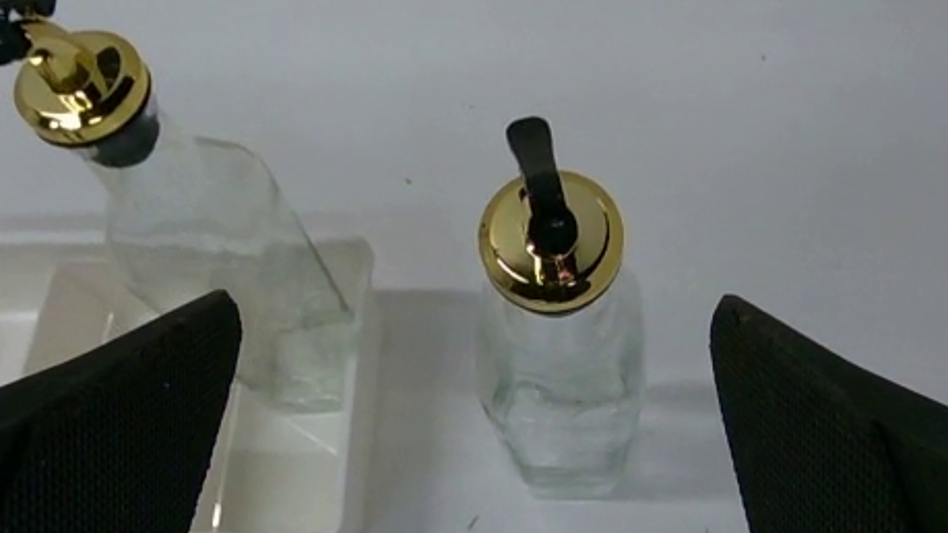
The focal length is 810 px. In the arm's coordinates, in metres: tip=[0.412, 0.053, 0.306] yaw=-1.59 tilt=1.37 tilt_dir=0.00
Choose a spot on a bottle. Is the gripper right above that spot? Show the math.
Bottle: at (199, 222)
Where the gripper would land: (556, 523)
Error right in the image ≈ -0.105 m
Error up in the image ≈ 0.069 m
Image right, in the arm's axes = (cos(yaw), sin(yaw)) = (cos(-1.59), sin(-1.59)) = (-0.019, -1.000)
Image up, in the arm's axes = (-sin(yaw), cos(yaw)) = (1.000, -0.019)
Move = error right × image right + error up × image up = -0.105 × (-0.019, -1.000) + 0.069 × (1.000, -0.019) = (0.071, 0.104) m
New position = tip + move = (0.412, 0.053) + (0.071, 0.104) = (0.483, 0.157) m
Length of the move = √(0.071² + 0.104²) = 0.126 m
Lined up (within 0.02 m)? 0.126 ≥ 0.02, so no
